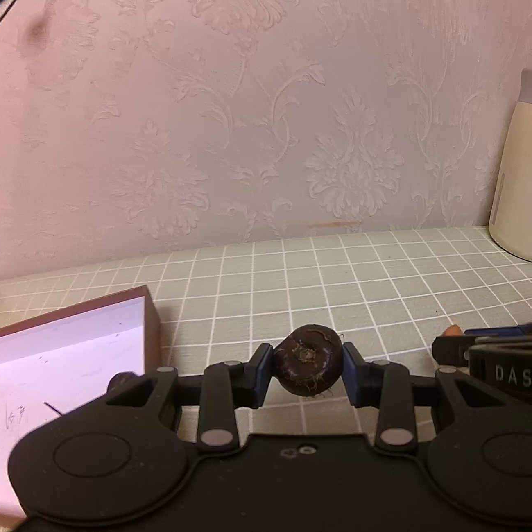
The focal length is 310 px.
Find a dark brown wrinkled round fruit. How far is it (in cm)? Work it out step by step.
Position in the image: (307, 363)
Edge pixels: (307, 324), (307, 396)
Size in the image = 396 − 324 = 72 px
Physical size ≈ 3.5 cm
Distance = focal length × physical size ÷ size in the image = 310 × 3.5 ÷ 72 = 15.1 cm
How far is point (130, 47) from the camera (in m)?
0.248
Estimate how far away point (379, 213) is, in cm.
43.3
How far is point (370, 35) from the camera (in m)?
0.288
